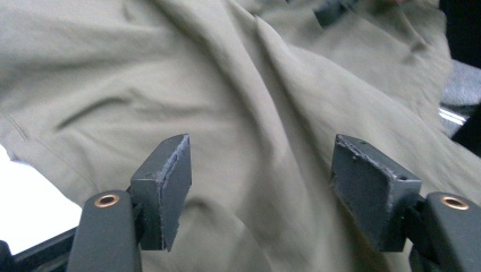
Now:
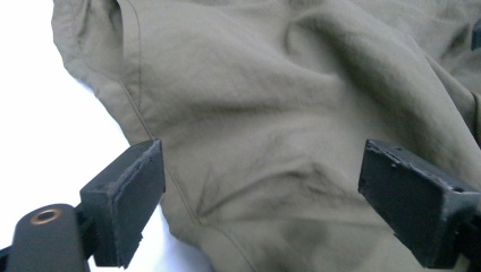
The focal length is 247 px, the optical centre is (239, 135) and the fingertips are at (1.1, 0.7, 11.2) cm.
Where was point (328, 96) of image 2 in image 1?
[157, 43]
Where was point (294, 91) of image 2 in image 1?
[121, 43]
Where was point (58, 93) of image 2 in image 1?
out of view
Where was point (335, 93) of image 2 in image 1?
[163, 39]
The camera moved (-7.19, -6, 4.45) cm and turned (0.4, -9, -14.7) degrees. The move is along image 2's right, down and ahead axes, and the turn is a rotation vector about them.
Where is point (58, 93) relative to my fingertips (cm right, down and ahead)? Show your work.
Same point in image 1: out of view, so can't triangulate
Depth by eye ≈ 16.0 cm
Right of the camera ≈ -11.9 cm
Down from the camera ≈ -2.8 cm
Offset = (right, down, depth) − fingertips = (-11.9, -2.8, 16.0) − (1.1, 0.7, 11.2) = (-13.0, -3.5, 4.8) cm
Between the fingers? no
